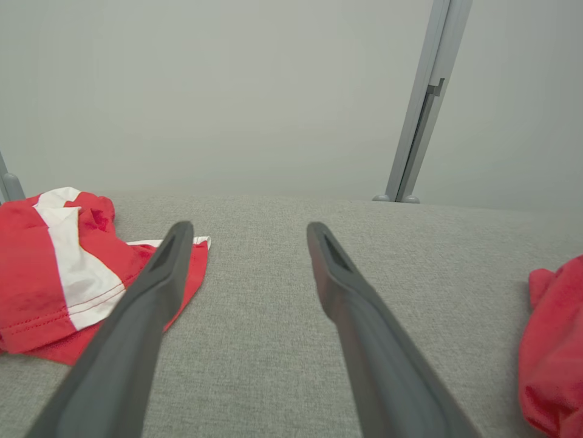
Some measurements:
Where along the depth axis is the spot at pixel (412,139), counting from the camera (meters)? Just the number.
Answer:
0.675
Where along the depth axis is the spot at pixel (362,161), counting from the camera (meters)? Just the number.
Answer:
0.692
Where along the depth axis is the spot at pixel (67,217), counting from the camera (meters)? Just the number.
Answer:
0.255
